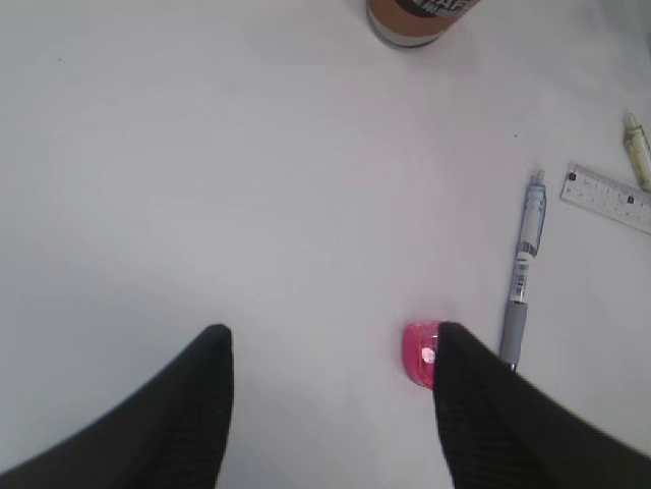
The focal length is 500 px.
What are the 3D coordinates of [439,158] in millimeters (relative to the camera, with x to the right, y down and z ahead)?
(77, -47, 337)

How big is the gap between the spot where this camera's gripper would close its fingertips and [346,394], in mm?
192

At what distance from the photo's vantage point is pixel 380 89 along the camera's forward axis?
330mm

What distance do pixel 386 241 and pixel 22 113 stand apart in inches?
8.51

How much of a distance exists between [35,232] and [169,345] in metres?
0.091

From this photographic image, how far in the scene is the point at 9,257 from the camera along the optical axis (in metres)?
0.257

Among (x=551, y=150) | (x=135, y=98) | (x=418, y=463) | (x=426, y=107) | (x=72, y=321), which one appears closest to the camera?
(x=72, y=321)

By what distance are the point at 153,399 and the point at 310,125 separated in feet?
0.811

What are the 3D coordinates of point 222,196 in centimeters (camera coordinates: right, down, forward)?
(-6.0, -1.9, 29.2)

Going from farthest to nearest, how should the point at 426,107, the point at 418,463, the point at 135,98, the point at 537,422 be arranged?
the point at 426,107, the point at 418,463, the point at 135,98, the point at 537,422

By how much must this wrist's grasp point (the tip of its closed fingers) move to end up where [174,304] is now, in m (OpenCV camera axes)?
(-0.086, 0.010, 0.157)

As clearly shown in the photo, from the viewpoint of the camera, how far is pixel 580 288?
358 millimetres

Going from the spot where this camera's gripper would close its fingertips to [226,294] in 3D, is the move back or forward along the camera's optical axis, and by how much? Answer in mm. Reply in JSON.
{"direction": "forward", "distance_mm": 166}

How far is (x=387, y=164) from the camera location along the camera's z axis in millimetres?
325

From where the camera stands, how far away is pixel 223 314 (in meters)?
0.284

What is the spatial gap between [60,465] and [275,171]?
246 mm

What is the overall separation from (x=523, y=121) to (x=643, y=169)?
10.4 centimetres

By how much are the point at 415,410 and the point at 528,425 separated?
0.250 metres

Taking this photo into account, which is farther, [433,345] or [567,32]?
[567,32]

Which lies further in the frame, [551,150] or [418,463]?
[551,150]

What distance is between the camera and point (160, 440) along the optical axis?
0.073 metres

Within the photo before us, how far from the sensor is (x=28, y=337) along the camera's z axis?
0.255 m

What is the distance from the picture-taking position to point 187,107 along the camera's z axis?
29.2 centimetres

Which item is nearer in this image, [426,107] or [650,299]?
[426,107]

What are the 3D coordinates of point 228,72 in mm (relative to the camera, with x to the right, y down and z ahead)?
(-58, -93, 301)

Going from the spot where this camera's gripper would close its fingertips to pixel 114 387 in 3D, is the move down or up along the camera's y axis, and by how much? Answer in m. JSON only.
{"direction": "down", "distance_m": 0.052}

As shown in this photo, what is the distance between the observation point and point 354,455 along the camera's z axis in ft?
0.975
